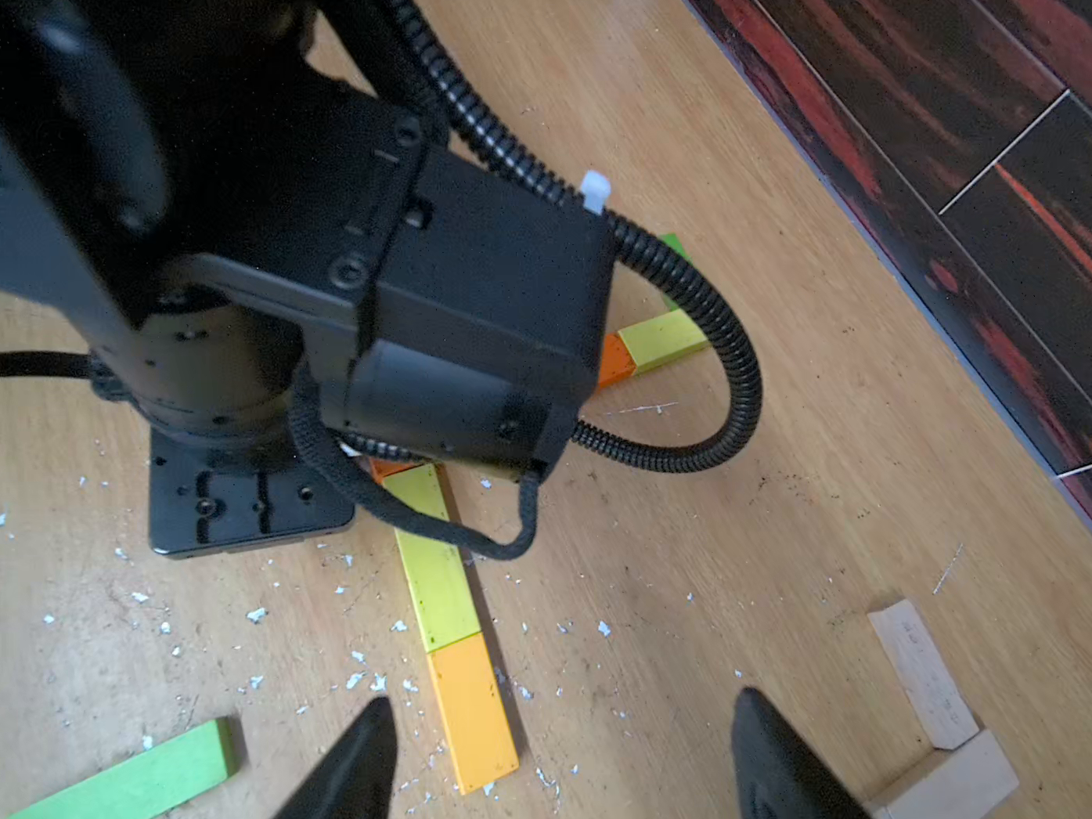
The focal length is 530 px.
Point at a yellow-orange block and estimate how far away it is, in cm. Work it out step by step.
Position in the image: (478, 736)
Opposite edges: (443, 720), (501, 705)
Size in the image = sqrt((501 - 443)^2 + (720 - 705)^2) = 60 px
Actual size ≈ 2.8 cm
Distance = focal length * actual size / size in the image = 530 * 2.8 / 60 = 24.7 cm
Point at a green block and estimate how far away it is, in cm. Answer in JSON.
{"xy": [113, 802], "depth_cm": 21.5}
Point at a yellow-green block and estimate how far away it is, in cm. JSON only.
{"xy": [431, 560], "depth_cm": 27.9}
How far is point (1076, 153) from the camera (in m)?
0.371
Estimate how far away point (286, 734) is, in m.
0.246
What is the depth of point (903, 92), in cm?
45.3
